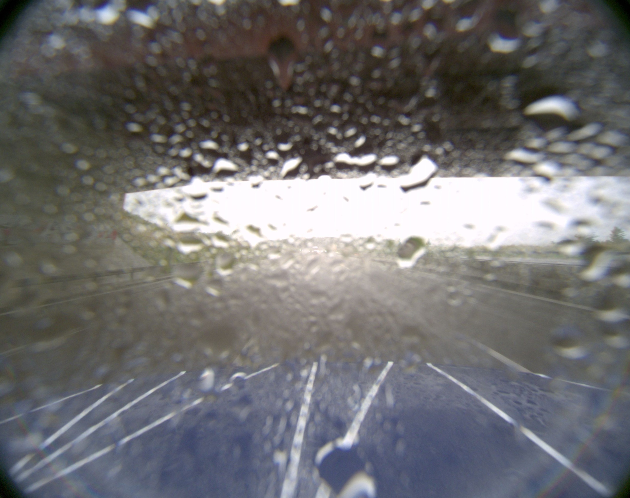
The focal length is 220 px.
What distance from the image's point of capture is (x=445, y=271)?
12.4 metres

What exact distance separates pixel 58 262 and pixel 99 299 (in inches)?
304

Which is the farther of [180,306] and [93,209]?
[93,209]

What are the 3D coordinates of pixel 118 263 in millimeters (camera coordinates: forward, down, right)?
(16178, 855, -14490)

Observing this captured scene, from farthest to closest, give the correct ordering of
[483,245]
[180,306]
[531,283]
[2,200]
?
[483,245]
[2,200]
[531,283]
[180,306]

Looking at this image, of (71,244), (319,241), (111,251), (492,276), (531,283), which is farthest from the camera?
(111,251)

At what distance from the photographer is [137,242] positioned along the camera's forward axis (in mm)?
20167

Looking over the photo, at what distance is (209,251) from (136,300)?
2517 centimetres

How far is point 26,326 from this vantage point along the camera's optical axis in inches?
215

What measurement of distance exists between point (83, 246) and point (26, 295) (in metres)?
6.15

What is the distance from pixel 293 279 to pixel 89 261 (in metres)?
13.8

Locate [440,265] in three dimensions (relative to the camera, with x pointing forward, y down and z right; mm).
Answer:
(13149, 848, 7372)

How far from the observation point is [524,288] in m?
7.66

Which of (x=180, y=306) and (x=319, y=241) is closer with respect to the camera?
(x=319, y=241)

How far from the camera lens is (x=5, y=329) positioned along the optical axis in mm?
5292

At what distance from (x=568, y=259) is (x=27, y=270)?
136ft

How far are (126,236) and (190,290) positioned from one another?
15.5 meters

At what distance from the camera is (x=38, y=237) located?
40.8 feet

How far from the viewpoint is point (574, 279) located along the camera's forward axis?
6344 millimetres

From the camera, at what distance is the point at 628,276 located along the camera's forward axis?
225 inches

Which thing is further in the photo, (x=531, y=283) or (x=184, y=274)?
(x=184, y=274)

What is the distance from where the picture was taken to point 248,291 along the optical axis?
9.24 m

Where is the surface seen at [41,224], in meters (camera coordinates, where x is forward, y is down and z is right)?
(12.45, -1.50, -15.47)
